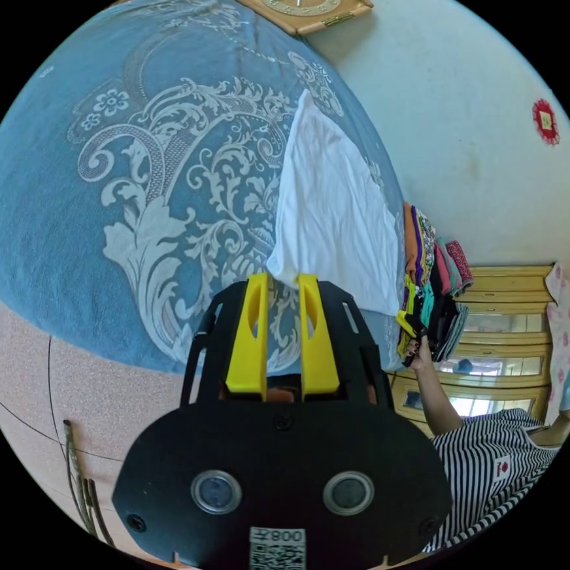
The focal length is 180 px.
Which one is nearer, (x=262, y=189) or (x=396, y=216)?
(x=262, y=189)

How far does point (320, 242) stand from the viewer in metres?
0.303

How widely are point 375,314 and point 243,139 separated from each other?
560 millimetres

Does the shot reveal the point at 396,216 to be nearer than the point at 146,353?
No

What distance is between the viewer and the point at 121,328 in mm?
112

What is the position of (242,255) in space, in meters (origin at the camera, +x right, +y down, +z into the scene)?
(-0.047, -0.033, 0.200)

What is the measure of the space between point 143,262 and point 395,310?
76.9cm

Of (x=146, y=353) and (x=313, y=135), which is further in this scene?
(x=313, y=135)

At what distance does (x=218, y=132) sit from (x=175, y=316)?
8.46 inches

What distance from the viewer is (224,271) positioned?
0.600ft

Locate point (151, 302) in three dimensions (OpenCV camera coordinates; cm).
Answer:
(-11.2, 1.5, 13.0)

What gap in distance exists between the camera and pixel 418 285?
0.896 metres

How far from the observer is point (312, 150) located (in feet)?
0.961

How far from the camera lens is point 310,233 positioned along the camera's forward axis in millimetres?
290

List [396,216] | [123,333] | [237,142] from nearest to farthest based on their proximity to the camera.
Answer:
[123,333] < [237,142] < [396,216]

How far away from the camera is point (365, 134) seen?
1.819 feet

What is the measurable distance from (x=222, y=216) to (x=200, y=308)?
98 mm

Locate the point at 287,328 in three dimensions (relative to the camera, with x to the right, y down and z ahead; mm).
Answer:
(3, 58, 242)

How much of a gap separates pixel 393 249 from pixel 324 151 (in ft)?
1.652

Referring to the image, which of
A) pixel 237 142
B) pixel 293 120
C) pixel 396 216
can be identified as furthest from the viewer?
pixel 396 216

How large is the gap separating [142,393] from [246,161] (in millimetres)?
880

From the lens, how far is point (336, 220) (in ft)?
1.119

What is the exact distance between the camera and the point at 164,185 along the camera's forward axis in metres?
0.133
